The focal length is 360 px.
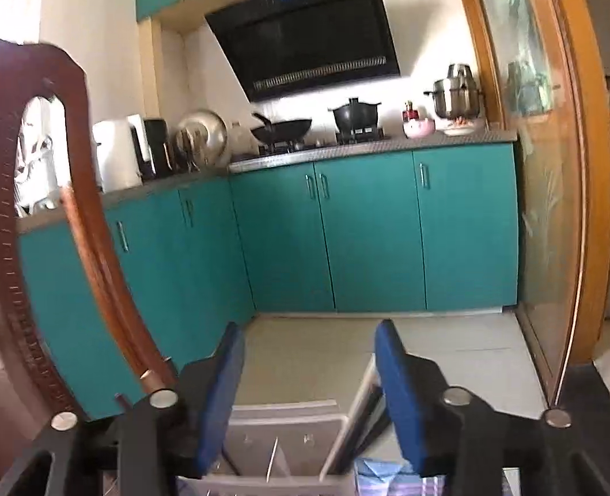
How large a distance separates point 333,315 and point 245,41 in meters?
1.485

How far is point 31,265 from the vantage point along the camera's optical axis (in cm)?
70.0

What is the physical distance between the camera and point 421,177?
52.33 inches

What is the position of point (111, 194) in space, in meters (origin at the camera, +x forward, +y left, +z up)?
(0.969, 0.597, 0.162)

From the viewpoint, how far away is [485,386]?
1001 mm

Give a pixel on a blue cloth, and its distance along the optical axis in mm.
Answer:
(398, 492), 314 mm

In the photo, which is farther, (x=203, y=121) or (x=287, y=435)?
(x=203, y=121)

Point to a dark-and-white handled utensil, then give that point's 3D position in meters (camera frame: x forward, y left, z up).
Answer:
(355, 420), at (0.181, -0.027, -0.097)

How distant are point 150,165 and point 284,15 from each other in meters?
1.013

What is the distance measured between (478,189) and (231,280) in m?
1.129

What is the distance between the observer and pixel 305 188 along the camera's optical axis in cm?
150.6

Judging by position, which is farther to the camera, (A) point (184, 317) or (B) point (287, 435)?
(A) point (184, 317)

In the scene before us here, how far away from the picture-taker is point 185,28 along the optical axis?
1866mm

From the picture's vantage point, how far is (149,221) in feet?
3.702

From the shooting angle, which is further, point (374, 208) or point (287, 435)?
point (374, 208)

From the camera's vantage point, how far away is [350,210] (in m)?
1.470

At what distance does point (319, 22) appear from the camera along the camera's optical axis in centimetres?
149.1

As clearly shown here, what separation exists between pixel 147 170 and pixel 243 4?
3.324 ft

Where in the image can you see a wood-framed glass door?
(536,155)

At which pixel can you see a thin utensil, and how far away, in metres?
(272, 455), 0.270 metres

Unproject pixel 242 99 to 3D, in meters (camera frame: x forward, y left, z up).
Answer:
(1.959, 0.377, 0.881)
